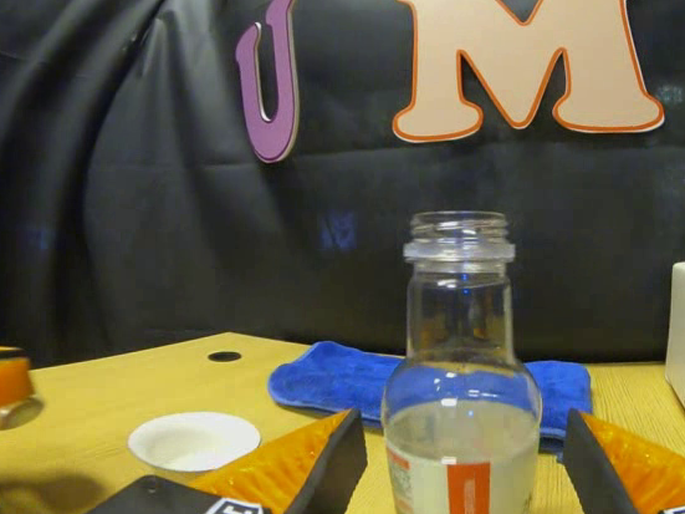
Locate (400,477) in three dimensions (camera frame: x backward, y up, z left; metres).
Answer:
(-0.135, -0.099, -0.016)

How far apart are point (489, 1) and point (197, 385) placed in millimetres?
736

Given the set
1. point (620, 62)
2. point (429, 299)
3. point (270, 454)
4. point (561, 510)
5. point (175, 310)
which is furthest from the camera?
point (175, 310)

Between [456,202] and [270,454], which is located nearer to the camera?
[270,454]

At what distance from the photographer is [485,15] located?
1.476ft

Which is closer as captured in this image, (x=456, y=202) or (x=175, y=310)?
(x=456, y=202)

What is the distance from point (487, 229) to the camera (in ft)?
0.452

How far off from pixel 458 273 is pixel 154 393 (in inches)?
19.13

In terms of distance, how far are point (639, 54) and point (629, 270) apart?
13.50 inches

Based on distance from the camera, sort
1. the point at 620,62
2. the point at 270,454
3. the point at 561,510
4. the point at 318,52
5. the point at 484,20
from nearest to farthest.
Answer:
the point at 270,454 → the point at 561,510 → the point at 620,62 → the point at 484,20 → the point at 318,52

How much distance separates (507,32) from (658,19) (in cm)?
22.9

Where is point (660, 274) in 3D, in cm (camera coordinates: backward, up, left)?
(-37.5, -2.8, -38.9)

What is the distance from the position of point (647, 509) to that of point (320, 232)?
0.591m

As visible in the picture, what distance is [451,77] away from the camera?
48.3 centimetres

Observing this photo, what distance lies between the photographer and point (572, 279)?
0.436m

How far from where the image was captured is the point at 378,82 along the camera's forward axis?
548 millimetres

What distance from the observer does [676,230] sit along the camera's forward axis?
1.172 feet

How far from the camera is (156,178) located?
0.743 m

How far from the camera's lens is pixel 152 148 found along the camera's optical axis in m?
0.742

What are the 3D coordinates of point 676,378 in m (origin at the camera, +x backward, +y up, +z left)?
(-0.288, -0.156, -0.337)

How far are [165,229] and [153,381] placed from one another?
36.0cm

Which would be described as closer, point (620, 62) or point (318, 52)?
point (620, 62)

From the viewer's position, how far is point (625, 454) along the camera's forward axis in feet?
0.279
